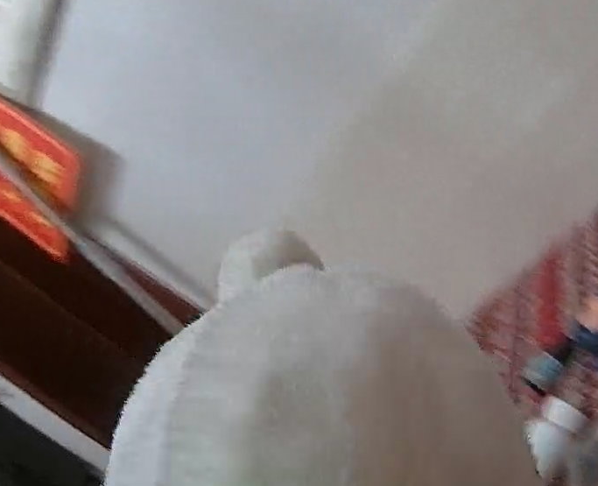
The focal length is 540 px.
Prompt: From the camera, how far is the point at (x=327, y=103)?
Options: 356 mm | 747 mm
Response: 747 mm

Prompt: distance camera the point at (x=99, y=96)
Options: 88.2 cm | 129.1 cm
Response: 88.2 cm

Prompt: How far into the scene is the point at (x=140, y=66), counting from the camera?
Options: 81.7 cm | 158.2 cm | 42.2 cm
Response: 81.7 cm

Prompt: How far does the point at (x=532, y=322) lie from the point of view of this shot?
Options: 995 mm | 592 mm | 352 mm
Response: 592 mm

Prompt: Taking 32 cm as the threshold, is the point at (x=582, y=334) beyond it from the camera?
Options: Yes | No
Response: Yes

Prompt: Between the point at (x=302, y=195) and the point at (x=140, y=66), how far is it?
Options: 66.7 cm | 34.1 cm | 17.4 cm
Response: 34.1 cm

